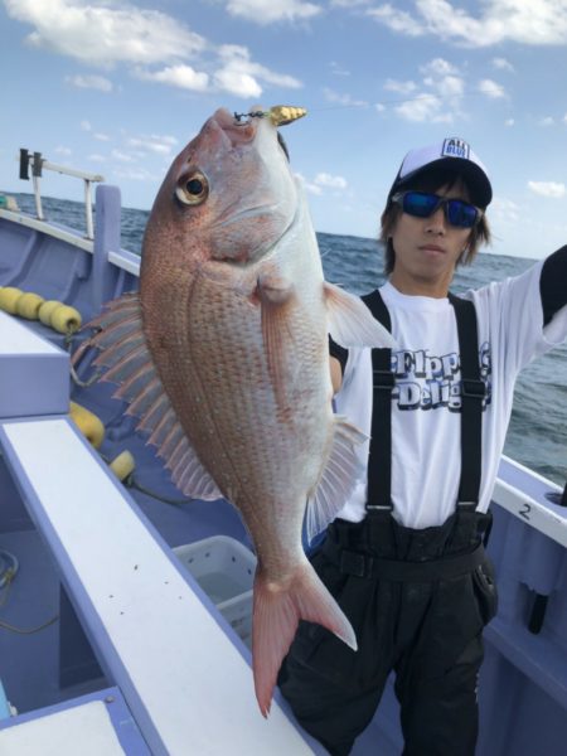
The breadth of the gold fishing lure @ 276,115 is about 0.9 inches.
Taking depth into account, the gold fishing lure @ 276,115 and the white baseball cap @ 447,159 are 13.8 inches apart.
The longest measurement of the blue mirrored sunglasses is around 5.2 inches.
Looking through the camera, the red sea bream fish is about 36.9 inches away.
